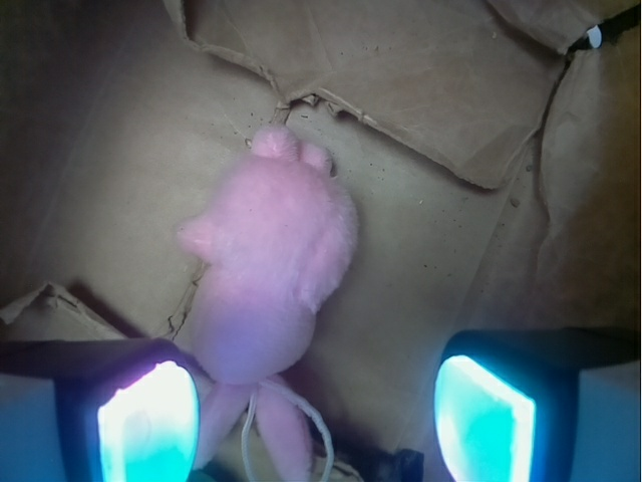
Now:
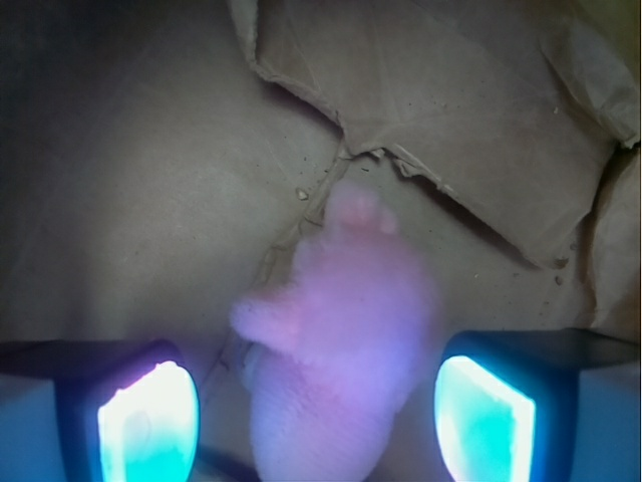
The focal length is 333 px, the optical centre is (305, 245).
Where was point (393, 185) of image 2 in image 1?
[331, 126]
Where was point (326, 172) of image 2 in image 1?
[270, 122]
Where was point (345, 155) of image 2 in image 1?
[281, 105]
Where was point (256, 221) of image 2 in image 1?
[215, 169]
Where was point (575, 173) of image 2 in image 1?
[517, 92]
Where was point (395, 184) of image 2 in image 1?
[333, 125]
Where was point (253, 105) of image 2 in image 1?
[206, 76]
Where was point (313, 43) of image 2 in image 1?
[245, 16]
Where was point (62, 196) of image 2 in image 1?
[73, 165]
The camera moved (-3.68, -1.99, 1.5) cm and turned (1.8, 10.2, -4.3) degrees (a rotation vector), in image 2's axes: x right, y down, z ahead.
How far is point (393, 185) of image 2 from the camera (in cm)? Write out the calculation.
Same point in image 1: (331, 126)
Lens distortion: small
Corrected for the turn = (331, 126) rotated by (-1.8, -10.2, 4.3) degrees = (280, 138)
Shift in x = 280 − 393 = -113 px
Pixels from centre = 280 − 305 = -25 px
Depth = (focal length × move right − pixels from centre × move ahead) ÷ shift = (333 × (-3.68) − (-25) × 1.5) ÷ (-113) = (-1225.44 − (-37.5)) ÷ (-113) = -1187.94 ÷ (-113) = 10.5 cm
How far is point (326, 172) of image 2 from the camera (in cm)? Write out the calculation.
Same point in image 1: (270, 122)
Lens distortion: small
Corrected for the turn = (270, 122) rotated by (-1.8, -10.2, 4.3) degrees = (218, 125)
Shift in x = 218 − 326 = -108 px
Pixels from centre = 218 − 305 = -87 px
Depth = (focal length × move right − pixels from centre × move ahead) ÷ shift = (333 × (-3.68) − (-87) × 1.5) ÷ (-108) = (-1225.44 − (-130.5)) ÷ (-108) = -1094.94 ÷ (-108) = 10.1 cm
